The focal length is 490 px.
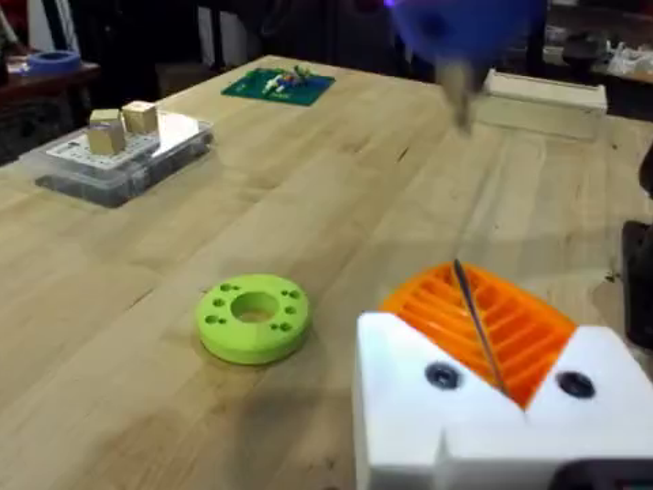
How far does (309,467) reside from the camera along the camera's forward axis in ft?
1.000

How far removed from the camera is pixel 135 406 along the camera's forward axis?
0.338 metres

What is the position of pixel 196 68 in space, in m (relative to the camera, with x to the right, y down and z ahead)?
(-0.646, -0.877, 2.490)

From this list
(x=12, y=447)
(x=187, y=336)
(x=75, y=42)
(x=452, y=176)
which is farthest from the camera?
(x=75, y=42)

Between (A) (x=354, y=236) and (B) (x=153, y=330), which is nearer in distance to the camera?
(B) (x=153, y=330)

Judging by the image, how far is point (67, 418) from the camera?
32.8 centimetres

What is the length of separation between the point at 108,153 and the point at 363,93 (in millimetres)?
490

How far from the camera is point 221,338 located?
365 mm

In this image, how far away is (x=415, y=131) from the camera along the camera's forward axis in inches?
29.78

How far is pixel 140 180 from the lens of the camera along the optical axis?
0.562 meters

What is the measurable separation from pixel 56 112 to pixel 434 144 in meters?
2.724

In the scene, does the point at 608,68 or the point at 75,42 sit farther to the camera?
the point at 75,42

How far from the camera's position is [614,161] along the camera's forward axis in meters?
0.694

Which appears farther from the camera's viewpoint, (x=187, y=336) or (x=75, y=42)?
(x=75, y=42)

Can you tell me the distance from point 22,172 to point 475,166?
570mm

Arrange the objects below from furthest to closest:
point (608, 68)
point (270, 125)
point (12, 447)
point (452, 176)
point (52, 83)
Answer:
point (608, 68) > point (52, 83) > point (270, 125) > point (452, 176) > point (12, 447)

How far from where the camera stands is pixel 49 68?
48.37 inches

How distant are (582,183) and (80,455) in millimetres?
620

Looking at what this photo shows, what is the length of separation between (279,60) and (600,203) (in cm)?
72.4

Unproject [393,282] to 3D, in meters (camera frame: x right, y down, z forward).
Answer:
(0.062, 0.035, 0.456)

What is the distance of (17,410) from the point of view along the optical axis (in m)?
0.332

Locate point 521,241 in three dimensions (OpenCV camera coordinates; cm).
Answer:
(20.6, -0.4, 51.9)

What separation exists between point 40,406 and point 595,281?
474 mm
